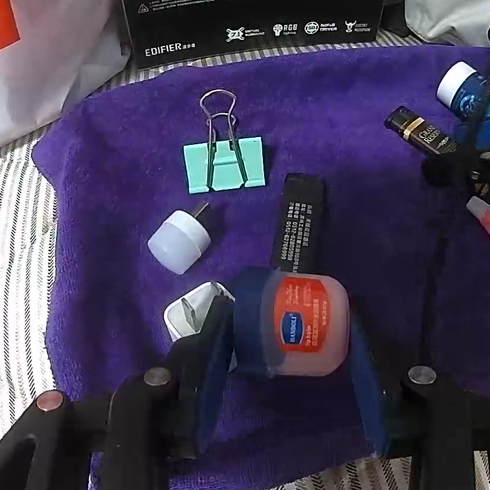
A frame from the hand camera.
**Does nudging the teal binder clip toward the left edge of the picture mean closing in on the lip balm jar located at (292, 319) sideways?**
No.

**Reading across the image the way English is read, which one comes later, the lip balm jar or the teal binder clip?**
The lip balm jar.

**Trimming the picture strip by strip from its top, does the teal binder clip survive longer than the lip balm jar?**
No.

